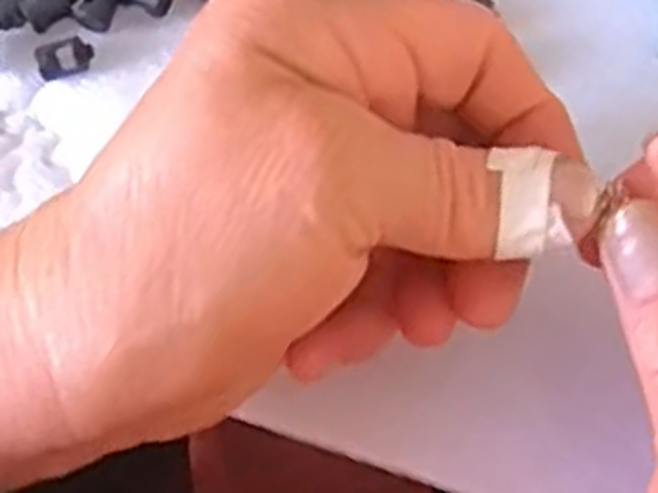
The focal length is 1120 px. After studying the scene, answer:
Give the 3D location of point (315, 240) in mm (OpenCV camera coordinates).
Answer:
(-2, -1, 197)

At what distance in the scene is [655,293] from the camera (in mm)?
212

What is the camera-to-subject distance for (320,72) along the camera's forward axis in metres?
0.204

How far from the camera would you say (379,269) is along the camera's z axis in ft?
0.817

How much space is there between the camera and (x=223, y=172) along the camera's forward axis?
0.195 meters

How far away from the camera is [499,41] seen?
0.225m

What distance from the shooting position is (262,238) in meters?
0.194

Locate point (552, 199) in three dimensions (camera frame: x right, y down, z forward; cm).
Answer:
(4.4, -0.9, 21.5)

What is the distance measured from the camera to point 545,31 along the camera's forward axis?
309mm

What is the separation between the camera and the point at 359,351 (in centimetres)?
24.9

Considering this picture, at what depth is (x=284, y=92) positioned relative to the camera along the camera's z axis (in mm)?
198

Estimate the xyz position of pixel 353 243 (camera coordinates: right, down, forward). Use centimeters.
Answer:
(0.5, -0.1, 20.4)
